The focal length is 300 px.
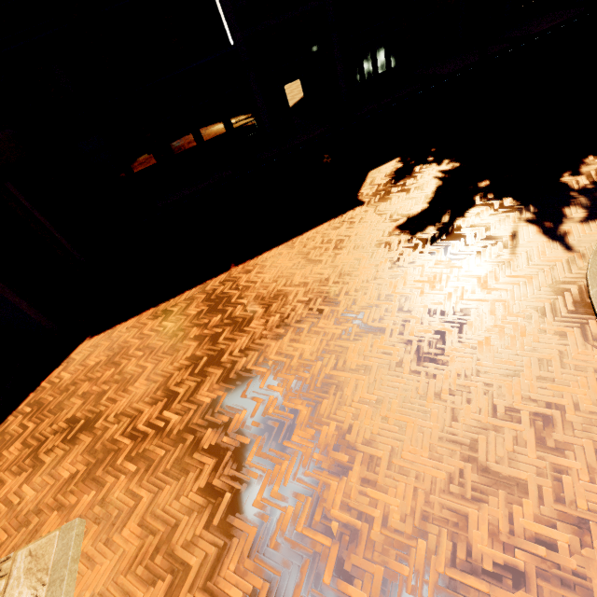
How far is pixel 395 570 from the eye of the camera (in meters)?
2.88

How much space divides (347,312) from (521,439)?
2976 millimetres

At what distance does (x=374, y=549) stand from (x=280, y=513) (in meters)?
1.09

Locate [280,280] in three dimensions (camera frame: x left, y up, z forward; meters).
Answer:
(0.41, 0.41, 6.77)

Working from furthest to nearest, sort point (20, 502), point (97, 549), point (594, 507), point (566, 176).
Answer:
1. point (566, 176)
2. point (20, 502)
3. point (97, 549)
4. point (594, 507)

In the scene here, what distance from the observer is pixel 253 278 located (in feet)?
23.5

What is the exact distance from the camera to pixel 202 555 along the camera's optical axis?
135 inches

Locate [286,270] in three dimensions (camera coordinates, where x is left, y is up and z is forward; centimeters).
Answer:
(27, 64, 695)

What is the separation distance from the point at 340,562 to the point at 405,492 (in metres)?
0.95

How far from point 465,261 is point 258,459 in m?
4.80

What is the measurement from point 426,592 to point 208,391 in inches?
149

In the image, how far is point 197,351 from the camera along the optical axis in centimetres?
593

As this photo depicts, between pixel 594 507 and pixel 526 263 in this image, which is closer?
pixel 594 507

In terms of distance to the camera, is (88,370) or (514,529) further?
(88,370)

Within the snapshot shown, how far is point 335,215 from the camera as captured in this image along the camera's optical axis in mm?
8133

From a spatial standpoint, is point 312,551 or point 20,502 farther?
point 20,502

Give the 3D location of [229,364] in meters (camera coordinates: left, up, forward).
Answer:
(1.24, -1.19, 5.41)

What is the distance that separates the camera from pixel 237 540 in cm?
344

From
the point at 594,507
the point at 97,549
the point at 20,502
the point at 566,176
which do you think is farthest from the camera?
the point at 566,176

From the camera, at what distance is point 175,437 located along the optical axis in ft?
15.3

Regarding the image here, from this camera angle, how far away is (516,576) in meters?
2.62

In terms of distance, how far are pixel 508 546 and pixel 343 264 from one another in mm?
4896

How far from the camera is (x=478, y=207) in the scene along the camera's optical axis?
21.3 feet
